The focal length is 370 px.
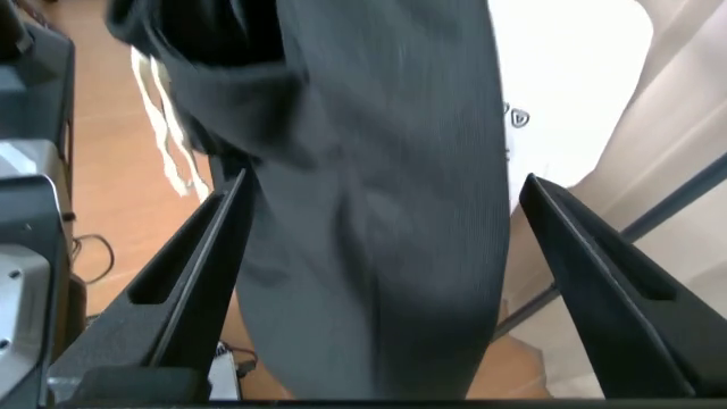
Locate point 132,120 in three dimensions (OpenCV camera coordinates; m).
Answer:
(-0.968, -0.351, 1.541)

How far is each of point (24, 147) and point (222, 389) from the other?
2.137 feet

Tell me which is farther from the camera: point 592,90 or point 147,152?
point 147,152

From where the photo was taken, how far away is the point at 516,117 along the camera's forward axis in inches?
23.62

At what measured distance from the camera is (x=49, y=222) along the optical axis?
36.0cm

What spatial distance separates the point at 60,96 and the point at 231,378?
0.67 meters

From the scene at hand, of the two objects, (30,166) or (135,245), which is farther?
(135,245)

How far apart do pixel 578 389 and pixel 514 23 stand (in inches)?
44.37

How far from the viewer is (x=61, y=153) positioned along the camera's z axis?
397 mm

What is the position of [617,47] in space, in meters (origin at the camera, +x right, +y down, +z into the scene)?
(0.370, -0.227, 0.528)

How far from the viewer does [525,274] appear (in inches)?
48.15

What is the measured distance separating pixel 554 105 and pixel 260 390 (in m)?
1.03

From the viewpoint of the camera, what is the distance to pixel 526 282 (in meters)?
1.23

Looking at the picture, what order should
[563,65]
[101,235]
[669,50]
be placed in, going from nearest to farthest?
1. [563,65]
2. [669,50]
3. [101,235]

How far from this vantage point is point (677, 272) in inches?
31.62

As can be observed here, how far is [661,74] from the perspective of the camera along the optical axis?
773 millimetres

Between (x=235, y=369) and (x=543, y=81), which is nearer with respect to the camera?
(x=543, y=81)

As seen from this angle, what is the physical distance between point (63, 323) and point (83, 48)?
1.95m

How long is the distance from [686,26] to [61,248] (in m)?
1.05

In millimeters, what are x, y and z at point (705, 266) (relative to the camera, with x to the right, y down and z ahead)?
(715, 130, 757)

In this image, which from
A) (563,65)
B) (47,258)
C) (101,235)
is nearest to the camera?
(47,258)

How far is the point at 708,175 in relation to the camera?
398 mm

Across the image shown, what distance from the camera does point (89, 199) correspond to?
1278mm
